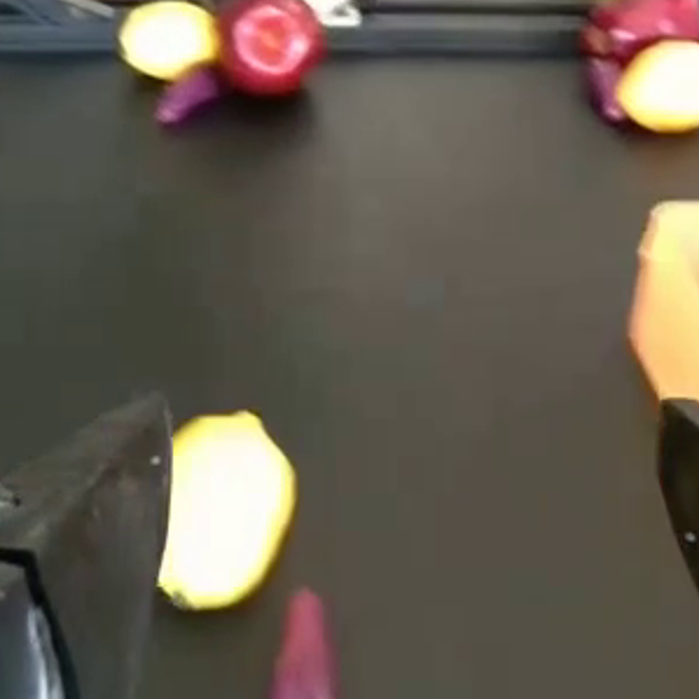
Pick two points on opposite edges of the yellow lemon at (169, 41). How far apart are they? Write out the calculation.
Real span ~ 5.4 cm
Edges: (169, 1), (169, 80)
Apparent span = 80 - 1 = 79 px
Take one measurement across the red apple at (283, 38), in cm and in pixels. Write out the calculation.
Real span ~ 6.8 cm
Edges: (220, 38), (323, 38)
Apparent span = 323 - 220 = 103 px
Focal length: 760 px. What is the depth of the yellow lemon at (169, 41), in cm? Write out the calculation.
Depth = focal length * real span / apparent span = 760 * 5.4 / 79 = 51.9 cm
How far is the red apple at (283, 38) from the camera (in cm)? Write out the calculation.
Depth = focal length * real span / apparent span = 760 * 6.8 / 103 = 50.2 cm
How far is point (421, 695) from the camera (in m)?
0.243
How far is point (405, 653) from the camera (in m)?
0.253
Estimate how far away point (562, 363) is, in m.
0.354
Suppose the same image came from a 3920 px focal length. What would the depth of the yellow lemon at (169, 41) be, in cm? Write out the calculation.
Depth = focal length * real span / apparent span = 3920 * 5.4 / 79 = 267.9 cm
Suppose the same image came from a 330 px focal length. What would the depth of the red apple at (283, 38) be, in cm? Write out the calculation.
Depth = focal length * real span / apparent span = 330 * 6.8 / 103 = 21.8 cm
